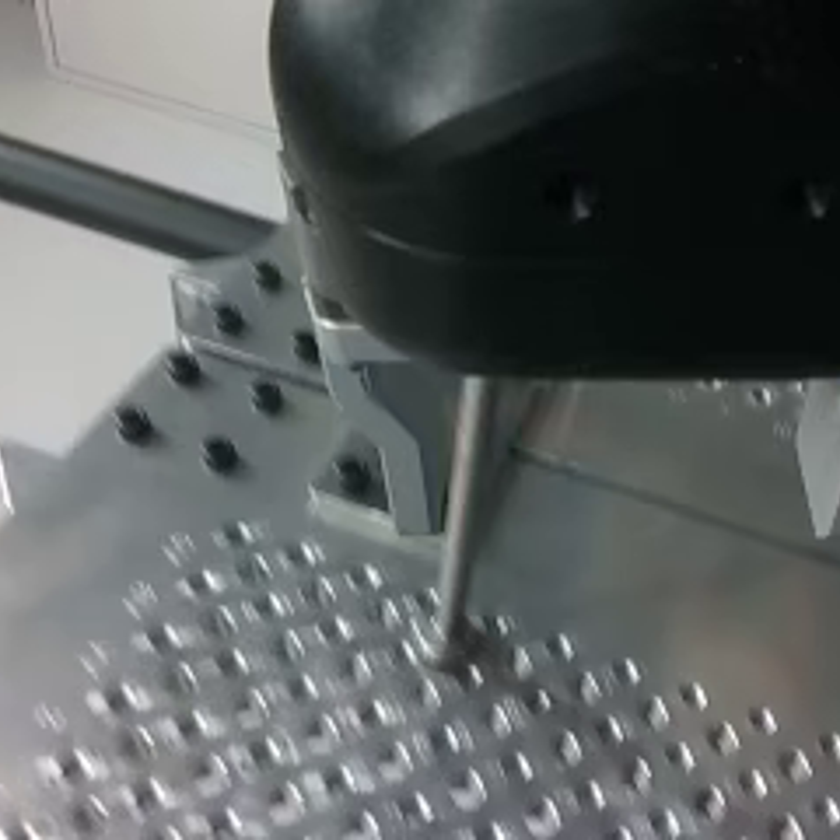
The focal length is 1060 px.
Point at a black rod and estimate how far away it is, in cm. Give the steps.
Pixel: (75, 190)
Edge pixels: (16, 204), (34, 148)
Apparent size = √((34 - 16)² + (204 - 148)²) = 59 px
Real size ≈ 2.7 cm
Depth = focal length × real size / apparent size = 1060 × 2.7 / 59 = 48.5 cm
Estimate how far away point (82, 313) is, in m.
1.439
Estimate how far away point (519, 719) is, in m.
0.287
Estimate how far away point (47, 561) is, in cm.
30.1
